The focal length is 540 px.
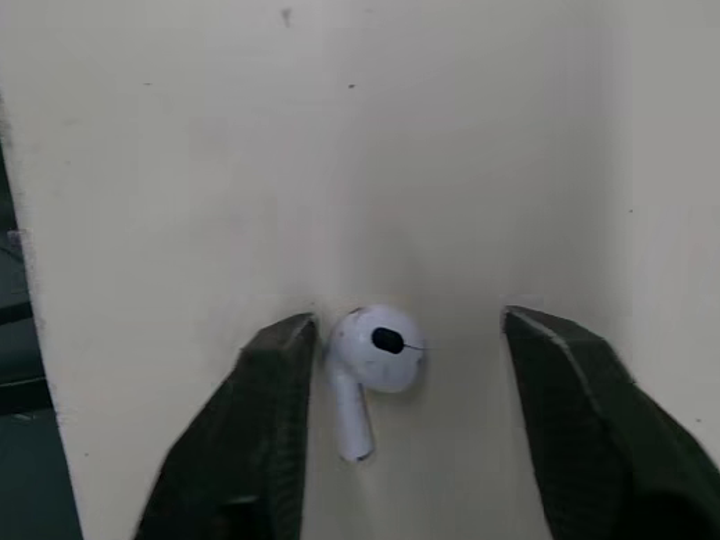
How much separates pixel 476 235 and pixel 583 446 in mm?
44

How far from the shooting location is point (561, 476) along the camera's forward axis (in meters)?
0.073

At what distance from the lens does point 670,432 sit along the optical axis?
63mm

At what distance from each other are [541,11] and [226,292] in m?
0.075

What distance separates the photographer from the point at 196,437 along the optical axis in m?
0.068

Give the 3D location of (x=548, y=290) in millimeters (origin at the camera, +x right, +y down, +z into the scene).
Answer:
(35, 4, 100)

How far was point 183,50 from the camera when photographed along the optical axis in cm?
9.3

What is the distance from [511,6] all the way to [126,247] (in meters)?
0.081

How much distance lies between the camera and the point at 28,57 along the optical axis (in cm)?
9.3

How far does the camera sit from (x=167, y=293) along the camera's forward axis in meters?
0.100

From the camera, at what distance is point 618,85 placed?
9.5 cm

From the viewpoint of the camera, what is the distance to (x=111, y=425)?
0.105 metres

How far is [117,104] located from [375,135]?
46 millimetres

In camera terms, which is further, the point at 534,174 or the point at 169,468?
the point at 534,174

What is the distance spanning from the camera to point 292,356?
80 millimetres

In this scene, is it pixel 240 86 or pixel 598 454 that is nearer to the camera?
pixel 598 454

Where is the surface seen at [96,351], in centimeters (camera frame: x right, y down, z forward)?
(-5.0, 1.6, 10.2)

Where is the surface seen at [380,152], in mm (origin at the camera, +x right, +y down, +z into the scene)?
(4, -21, 97)

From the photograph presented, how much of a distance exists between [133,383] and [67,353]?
1.4 cm

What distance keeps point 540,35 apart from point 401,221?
4.1 cm
